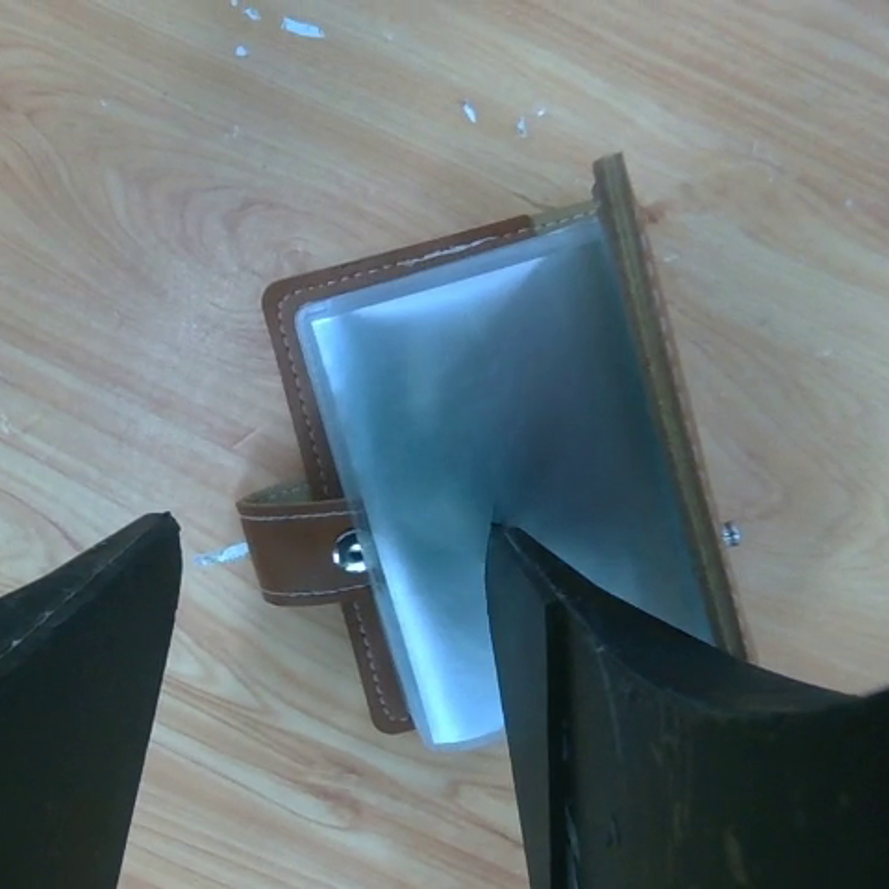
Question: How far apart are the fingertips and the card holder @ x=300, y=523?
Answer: Around 0.9 centimeters to the card holder.

